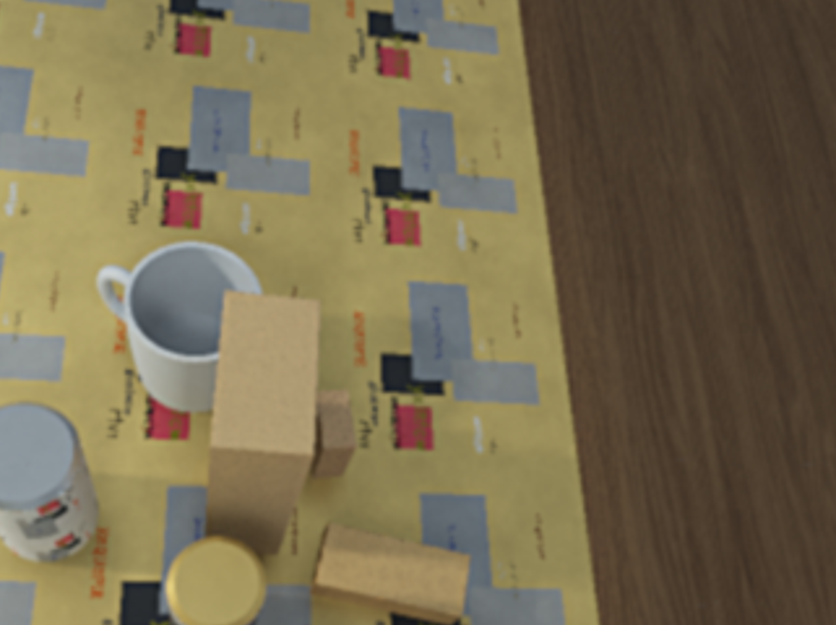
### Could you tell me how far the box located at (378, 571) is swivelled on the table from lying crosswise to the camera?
9 degrees

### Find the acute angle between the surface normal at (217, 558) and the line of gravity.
1 degree

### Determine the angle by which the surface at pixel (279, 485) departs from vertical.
0 degrees

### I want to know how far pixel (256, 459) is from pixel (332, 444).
150 mm

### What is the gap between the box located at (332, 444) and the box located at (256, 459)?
16 mm

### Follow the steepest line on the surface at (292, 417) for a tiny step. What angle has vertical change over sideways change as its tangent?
0 degrees

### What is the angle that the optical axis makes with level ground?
57 degrees

